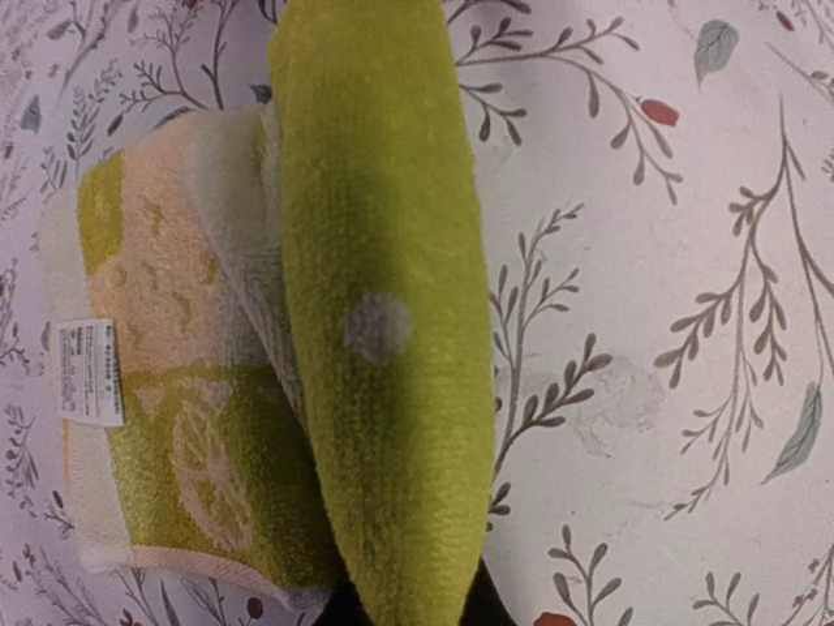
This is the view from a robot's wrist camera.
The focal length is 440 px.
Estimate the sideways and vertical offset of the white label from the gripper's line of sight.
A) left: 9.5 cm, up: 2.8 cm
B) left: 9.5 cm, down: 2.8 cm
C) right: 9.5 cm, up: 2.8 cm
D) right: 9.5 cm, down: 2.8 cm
A
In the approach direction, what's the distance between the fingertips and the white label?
2.6 cm
